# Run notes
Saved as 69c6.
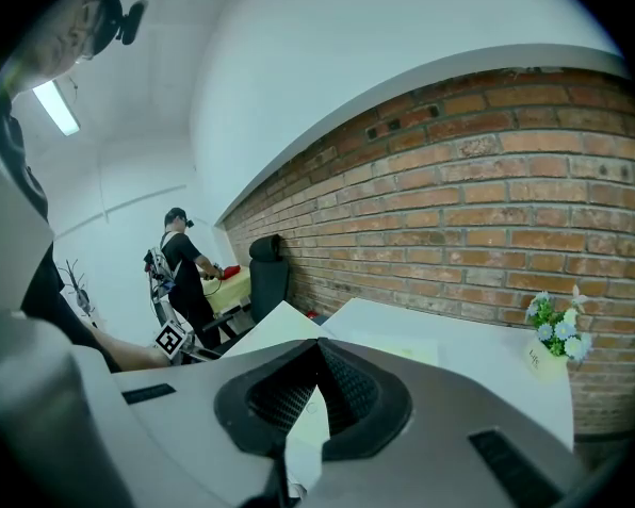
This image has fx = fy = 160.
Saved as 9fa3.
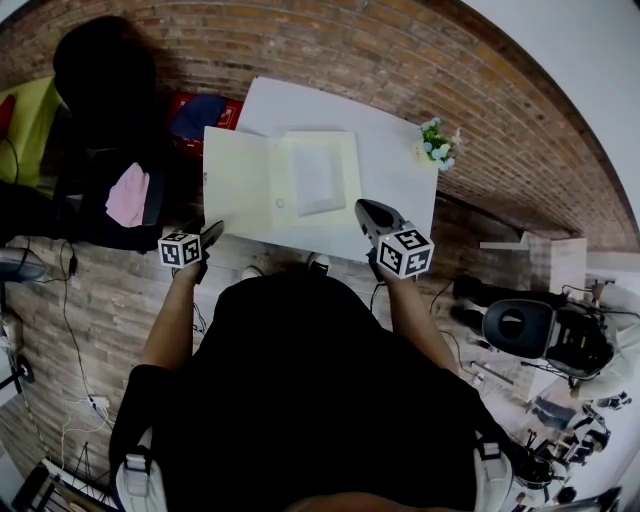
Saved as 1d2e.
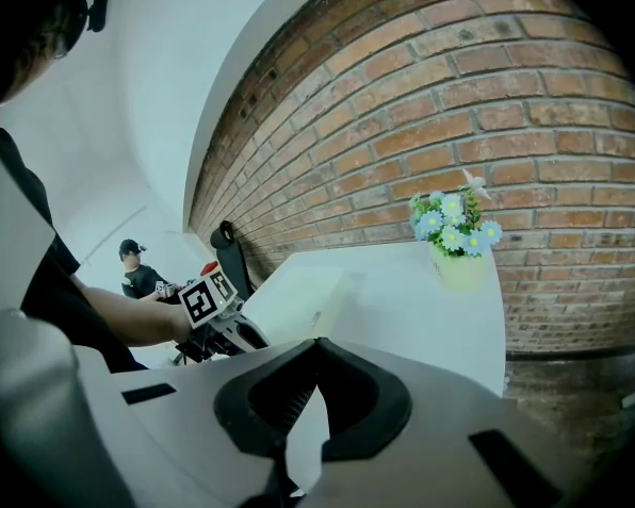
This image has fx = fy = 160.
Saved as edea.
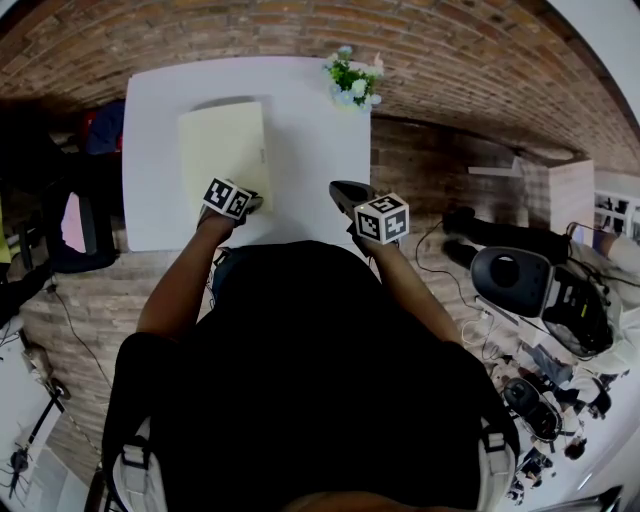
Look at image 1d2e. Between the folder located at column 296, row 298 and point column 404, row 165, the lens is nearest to point column 404, row 165.
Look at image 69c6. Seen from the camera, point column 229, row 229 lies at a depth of 202.1 centimeters.
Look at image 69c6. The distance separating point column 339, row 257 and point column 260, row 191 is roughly 75.4 centimeters.
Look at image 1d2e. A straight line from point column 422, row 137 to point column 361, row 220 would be 29.4 centimeters long.
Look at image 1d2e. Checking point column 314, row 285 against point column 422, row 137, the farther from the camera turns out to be point column 314, row 285.
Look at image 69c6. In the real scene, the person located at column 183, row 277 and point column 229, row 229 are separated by 113.0 centimeters, point to point.
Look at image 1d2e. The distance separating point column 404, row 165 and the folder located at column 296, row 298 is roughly 49.2 centimeters.
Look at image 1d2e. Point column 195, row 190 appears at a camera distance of 112.0 centimeters.
